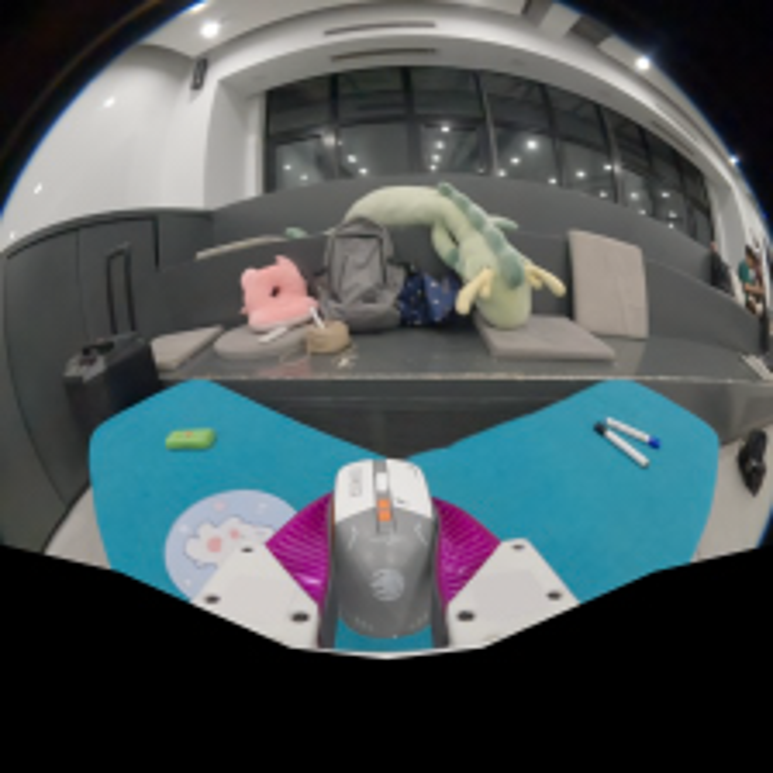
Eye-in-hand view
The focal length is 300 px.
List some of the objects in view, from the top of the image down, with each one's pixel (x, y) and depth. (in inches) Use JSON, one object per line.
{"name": "gray cushion", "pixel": [609, 277], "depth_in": 40.0}
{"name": "gray backpack", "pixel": [360, 284], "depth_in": 41.9}
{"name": "green dragon plush toy", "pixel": [502, 284], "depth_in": 34.7}
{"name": "pink plush pillow", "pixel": [274, 295], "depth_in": 48.0}
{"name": "dark blue bag", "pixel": [422, 301], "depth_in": 43.0}
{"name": "gray cushion", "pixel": [543, 336], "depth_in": 36.2}
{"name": "gray cushion", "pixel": [243, 343], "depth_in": 39.3}
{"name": "gray cushion", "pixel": [170, 350], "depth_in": 40.0}
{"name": "green eraser", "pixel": [191, 436], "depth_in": 19.2}

